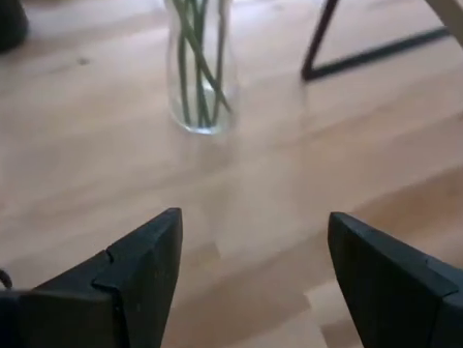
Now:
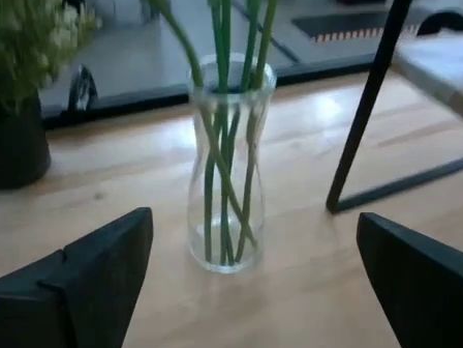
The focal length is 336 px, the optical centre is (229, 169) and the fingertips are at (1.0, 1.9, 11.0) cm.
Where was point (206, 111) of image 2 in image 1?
out of view
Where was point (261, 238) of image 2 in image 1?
[237, 103]
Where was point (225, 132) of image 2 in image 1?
[193, 8]
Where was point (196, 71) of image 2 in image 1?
out of view
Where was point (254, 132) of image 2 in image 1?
[224, 3]
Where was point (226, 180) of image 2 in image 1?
[199, 54]
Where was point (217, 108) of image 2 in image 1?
out of view
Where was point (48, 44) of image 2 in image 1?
out of view
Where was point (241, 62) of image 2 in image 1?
out of view
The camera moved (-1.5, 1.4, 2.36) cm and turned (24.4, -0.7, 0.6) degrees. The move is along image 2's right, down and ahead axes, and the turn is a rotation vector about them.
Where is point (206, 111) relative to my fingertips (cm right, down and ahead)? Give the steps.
Same point in image 1: out of view, so can't triangulate
Depth by eye ≈ 16.5 cm
Right of the camera = (x − centre x) × depth ÷ focal length = (206 − 229) × 16.5 ÷ 336 = -1.1 cm
Down from the camera = (y − centre y) × depth ÷ focal length = (111 − 169) × 16.5 ÷ 336 = -2.8 cm
From the fingertips = (right, down, depth) − fingertips = (-1.1, -2.8, 16.5) − (1.0, 1.9, 11.0) = (-2.1, -4.7, 5.5) cm
Would closing now pinch that exact spot? no
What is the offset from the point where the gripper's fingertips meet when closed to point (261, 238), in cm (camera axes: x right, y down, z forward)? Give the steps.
Same point in image 1: (237, 103)
Lens distortion: small
With the camera's turn undone = (237, 103) rotated by (-24.4, 0.7, -0.6) degrees = (241, 248)
Parallax in x = 241 − 261 = -20 px
Pixels from centre = 241 − 229 = 12 px
Depth = (focal length × move right − pixels from centre × move ahead) ÷ parallax = (336 × (-1.5) − 12 × 2.36) ÷ (-20) = (-504 − 28.32) ÷ (-20) = -532.32 ÷ (-20) = 26.6 cm
Right of the camera = (x − centre x) × depth ÷ focal length = (261 − 229) × 26.6 ÷ 336 = 2.5 cm
Down from the camera = (y − centre y) × depth ÷ focal length = (238 − 169) × 26.6 ÷ 336 = 5.5 cm
From the fingertips = (right, down, depth) − fingertips = (2.5, 5.5, 26.6) − (1.0, 1.9, 11.0) = (1.5, 3.6, 15.6) cm
Would closing now pinch that exact spot? no
